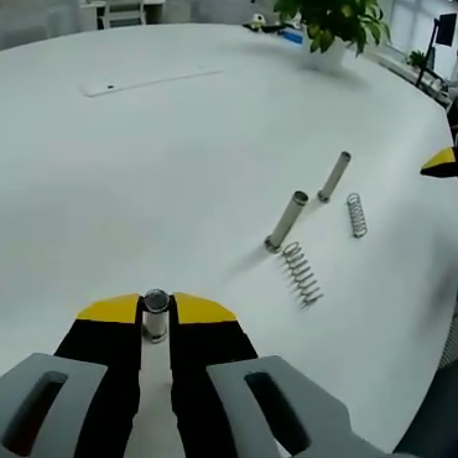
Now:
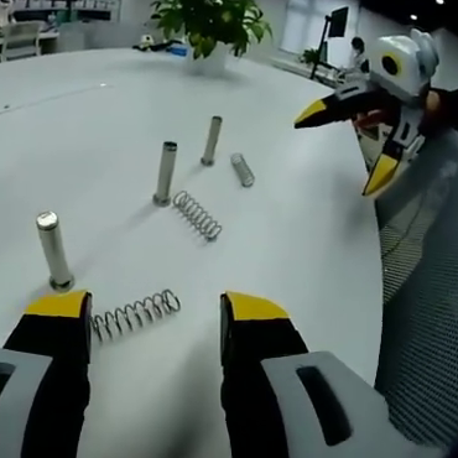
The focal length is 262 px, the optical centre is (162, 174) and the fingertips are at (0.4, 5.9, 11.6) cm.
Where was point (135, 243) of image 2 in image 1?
[236, 296]
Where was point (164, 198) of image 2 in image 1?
[276, 245]
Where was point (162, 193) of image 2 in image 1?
[277, 239]
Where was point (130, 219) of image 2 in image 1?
[238, 262]
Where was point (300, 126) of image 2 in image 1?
[425, 173]
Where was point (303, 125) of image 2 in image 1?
[429, 173]
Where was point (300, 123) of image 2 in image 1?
[426, 169]
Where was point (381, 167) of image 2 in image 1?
out of view
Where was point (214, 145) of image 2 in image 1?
[336, 182]
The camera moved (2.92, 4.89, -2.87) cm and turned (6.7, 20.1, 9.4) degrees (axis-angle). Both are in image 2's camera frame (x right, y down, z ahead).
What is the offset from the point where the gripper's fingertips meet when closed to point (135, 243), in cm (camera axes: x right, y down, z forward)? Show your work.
In image 1: (236, 296)
Lens distortion: too large to triangulate
Depth by eye ≈ 19.3 cm
Right of the camera = (x - centre x) · depth / focal length = (135 - 162) · 19.3 / 262 = -2.0 cm
Down from the camera = (y - centre y) · depth / focal length = (243 - 174) · 19.3 / 262 = 5.1 cm
Offset = (right, down, depth) - fingertips = (-2.0, 5.1, 19.3) - (0.4, 5.9, 11.6) = (-2.4, -0.8, 7.7) cm
Would the fingertips close on that exact spot? no
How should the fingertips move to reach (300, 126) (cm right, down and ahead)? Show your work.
In image 1: (425, 173)
Lens distortion: too large to triangulate
Depth by eye ≈ 28.2 cm
Right of the camera ≈ 16.7 cm
Down from the camera ≈ -5.7 cm
Offset = (right, down, depth) - fingertips = (16.7, -5.7, 28.2) - (0.4, 5.9, 11.6) = (16.3, -11.6, 16.6) cm
Would the fingertips close on that exact spot? no
